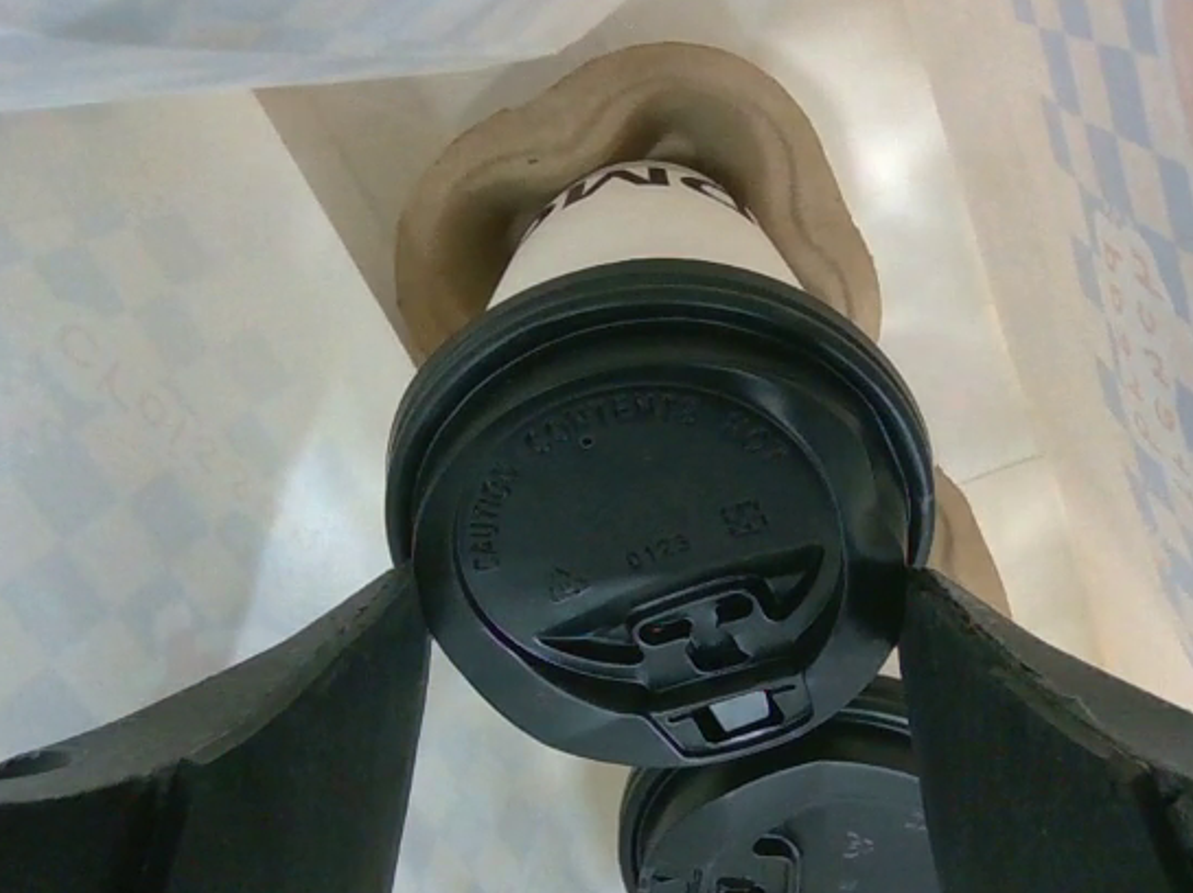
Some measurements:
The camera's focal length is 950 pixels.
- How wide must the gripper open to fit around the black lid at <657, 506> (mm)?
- approximately 83 mm
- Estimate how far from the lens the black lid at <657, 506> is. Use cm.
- approximately 14.1 cm
